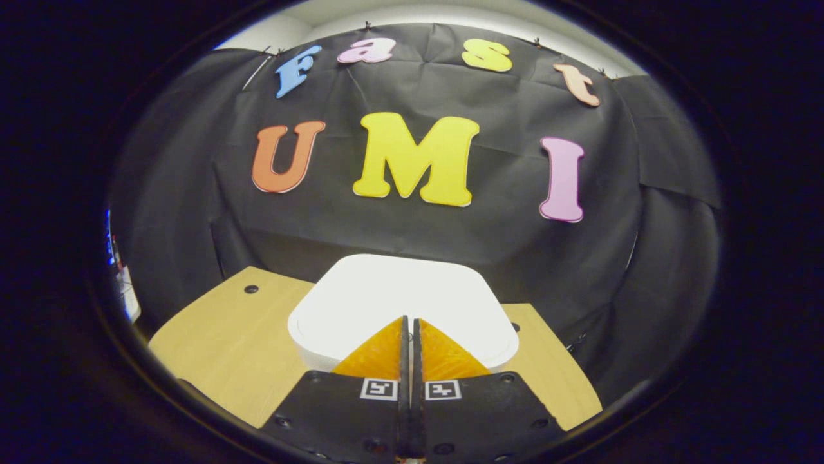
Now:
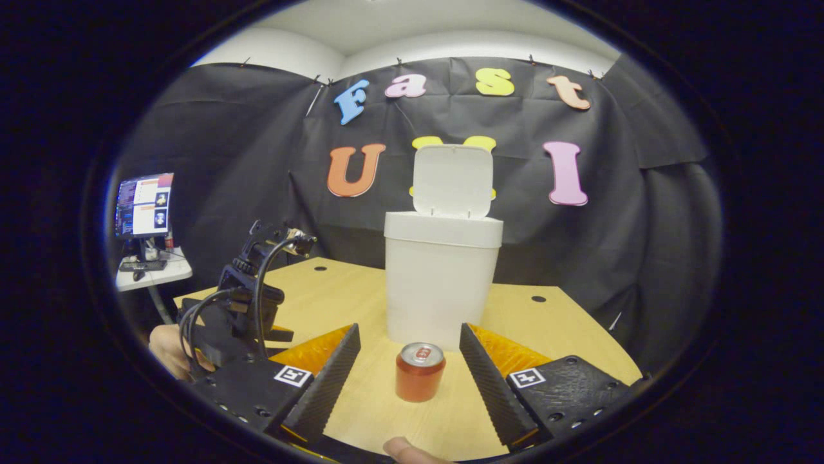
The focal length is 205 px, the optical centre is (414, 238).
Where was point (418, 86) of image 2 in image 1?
[383, 50]
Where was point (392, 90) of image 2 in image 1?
[347, 55]
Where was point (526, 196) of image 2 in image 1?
[511, 204]
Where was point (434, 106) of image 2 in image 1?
[399, 73]
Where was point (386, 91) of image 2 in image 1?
[340, 56]
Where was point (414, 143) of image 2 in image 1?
[365, 121]
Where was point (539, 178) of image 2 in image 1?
[530, 183]
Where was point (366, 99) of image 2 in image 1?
[313, 66]
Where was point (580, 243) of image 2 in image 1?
[562, 263]
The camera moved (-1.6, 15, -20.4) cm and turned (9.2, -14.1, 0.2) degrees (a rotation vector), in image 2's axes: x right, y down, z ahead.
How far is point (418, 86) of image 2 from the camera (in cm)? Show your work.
In image 1: (383, 50)
Lens distortion: too large to triangulate
Depth ~ 78.5 cm
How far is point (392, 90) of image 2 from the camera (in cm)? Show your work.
In image 1: (347, 55)
Lens distortion: too large to triangulate
Depth ~ 83.2 cm
